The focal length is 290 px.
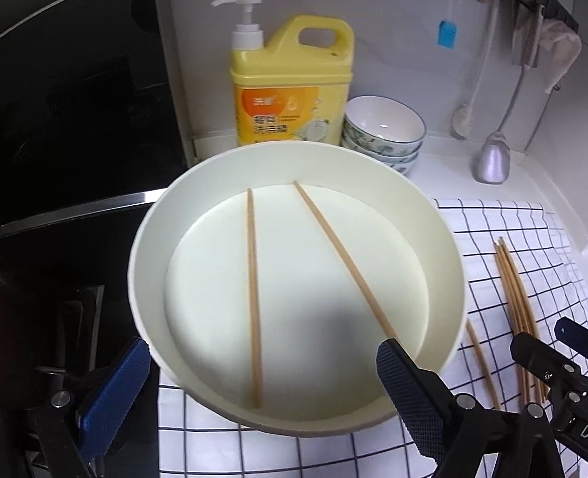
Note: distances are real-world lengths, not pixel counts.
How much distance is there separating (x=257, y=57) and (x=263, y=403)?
322mm

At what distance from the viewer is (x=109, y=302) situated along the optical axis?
25.9 cm

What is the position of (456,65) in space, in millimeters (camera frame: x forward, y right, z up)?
(357, 278, 292)

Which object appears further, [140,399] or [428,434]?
[140,399]

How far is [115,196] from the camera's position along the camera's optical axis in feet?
1.13

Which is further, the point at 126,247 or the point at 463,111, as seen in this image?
the point at 463,111

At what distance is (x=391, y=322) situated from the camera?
24.6 centimetres

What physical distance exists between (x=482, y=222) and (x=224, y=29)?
0.45 m

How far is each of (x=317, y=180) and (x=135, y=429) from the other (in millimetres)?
334

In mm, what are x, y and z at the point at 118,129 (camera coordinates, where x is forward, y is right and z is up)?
(275, -203, 135)

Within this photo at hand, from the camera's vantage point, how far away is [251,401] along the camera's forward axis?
0.633 ft

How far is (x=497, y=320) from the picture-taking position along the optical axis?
0.914 ft

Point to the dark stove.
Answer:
(30, 135)

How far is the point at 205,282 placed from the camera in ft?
0.84

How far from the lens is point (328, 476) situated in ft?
0.57

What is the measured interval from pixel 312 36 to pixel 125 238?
344 mm

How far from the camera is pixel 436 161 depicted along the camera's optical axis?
0.48 meters

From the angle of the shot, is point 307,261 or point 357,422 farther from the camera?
point 307,261
